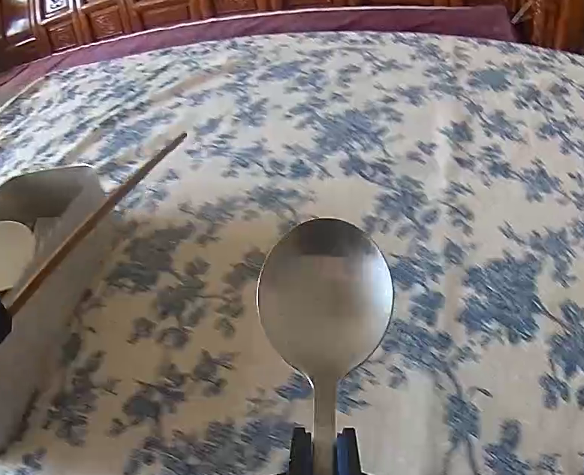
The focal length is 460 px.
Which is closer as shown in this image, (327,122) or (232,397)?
(232,397)

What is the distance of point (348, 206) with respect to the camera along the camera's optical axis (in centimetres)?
31.8

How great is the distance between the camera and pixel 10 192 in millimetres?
346

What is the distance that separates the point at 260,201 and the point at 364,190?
75mm

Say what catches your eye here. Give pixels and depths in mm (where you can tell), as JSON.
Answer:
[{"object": "chopstick", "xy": [104, 208]}, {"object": "metal spoon", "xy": [326, 294], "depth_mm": 141}, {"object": "blue-flowered cloth", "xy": [513, 246], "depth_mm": 268}]

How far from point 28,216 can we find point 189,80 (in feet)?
0.906

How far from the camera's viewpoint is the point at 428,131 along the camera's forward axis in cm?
38.1

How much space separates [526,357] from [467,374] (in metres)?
0.035

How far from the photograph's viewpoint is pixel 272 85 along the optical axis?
1.627 feet

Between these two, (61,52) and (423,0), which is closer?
(423,0)

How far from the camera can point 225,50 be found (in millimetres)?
625

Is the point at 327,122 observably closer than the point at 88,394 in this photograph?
No

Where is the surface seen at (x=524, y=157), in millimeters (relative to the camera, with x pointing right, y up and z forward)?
(184, 72, 338)

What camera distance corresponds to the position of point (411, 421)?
7.72 inches

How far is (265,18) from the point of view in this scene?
1131 mm

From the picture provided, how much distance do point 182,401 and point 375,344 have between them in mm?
132

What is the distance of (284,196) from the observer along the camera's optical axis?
1.104ft

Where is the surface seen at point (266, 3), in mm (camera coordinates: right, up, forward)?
(-80, 683, 1218)
